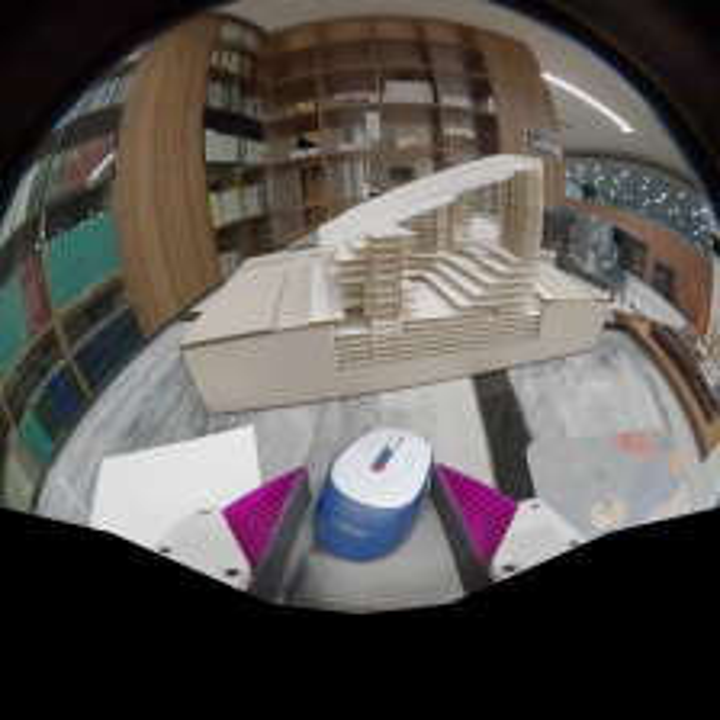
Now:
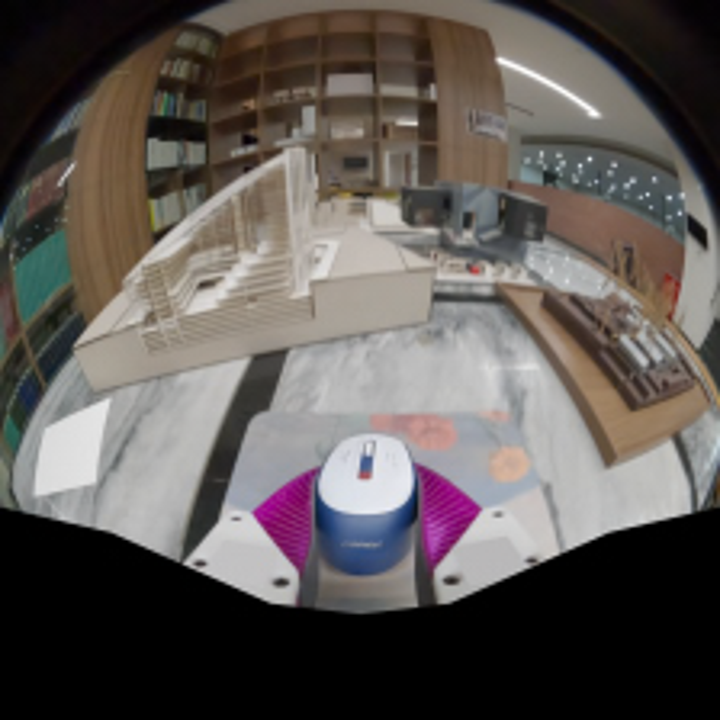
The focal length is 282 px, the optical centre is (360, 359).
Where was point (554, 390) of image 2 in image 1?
[677, 408]
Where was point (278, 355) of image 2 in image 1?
[497, 375]
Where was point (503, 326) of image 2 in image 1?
[636, 353]
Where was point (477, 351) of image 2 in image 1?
[635, 377]
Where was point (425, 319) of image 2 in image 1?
[595, 345]
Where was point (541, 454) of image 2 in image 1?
[682, 455]
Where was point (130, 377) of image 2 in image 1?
[288, 397]
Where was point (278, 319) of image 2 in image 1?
[509, 337]
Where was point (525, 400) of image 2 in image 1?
[669, 416]
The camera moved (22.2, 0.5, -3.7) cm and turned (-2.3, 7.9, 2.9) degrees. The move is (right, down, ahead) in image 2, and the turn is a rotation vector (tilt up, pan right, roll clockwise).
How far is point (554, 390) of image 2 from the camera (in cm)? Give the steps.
Match in image 1: (677, 408)
Lens distortion: too large to triangulate
Depth by eye ≈ 28.2 cm
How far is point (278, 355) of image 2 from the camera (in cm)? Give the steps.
Match in image 1: (497, 375)
Lens distortion: too large to triangulate
Depth by eye ≈ 35.0 cm
